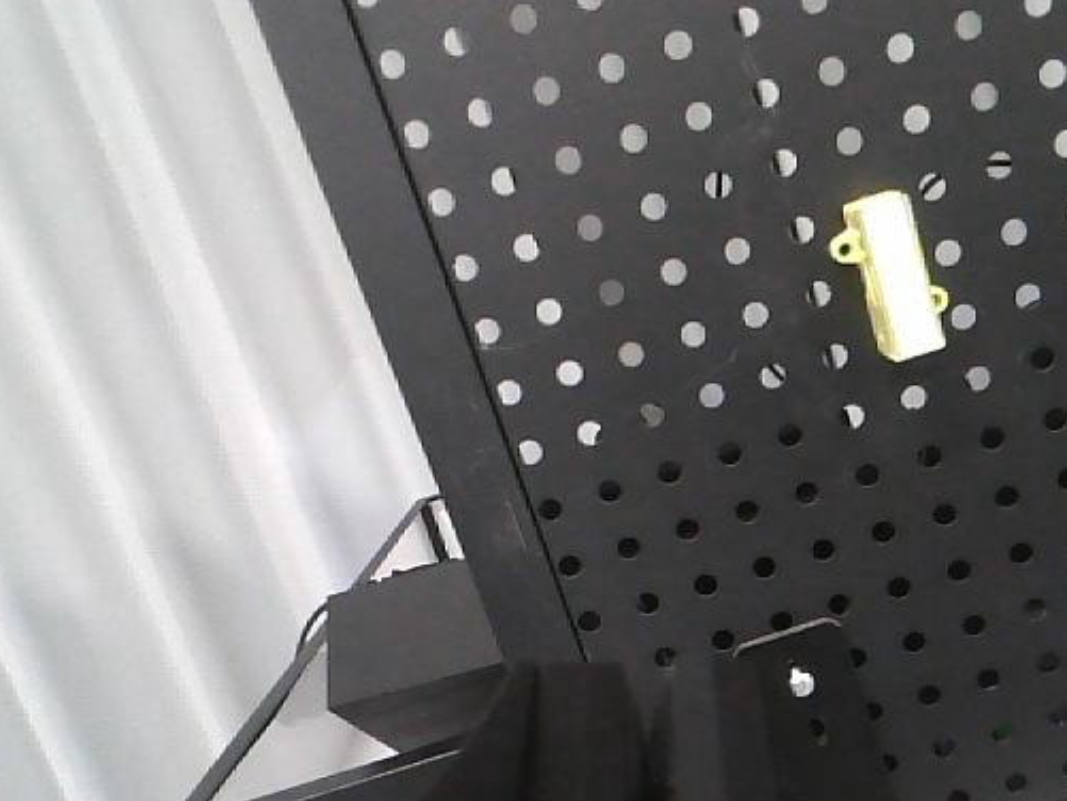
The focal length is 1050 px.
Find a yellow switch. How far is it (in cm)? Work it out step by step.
Position in the image: (880, 241)
Opposite edges: (859, 198), (921, 355)
Apparent size = √((921 − 859)² + (355 − 198)²) = 169 px
Real size ≈ 3.8 cm
Depth = focal length × real size ÷ apparent size = 1050 × 3.8 ÷ 169 = 23.6 cm
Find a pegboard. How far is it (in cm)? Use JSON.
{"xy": [1065, 525], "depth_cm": 27.1}
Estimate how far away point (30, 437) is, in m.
0.95
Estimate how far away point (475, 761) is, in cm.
8.9
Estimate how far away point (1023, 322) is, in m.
0.26
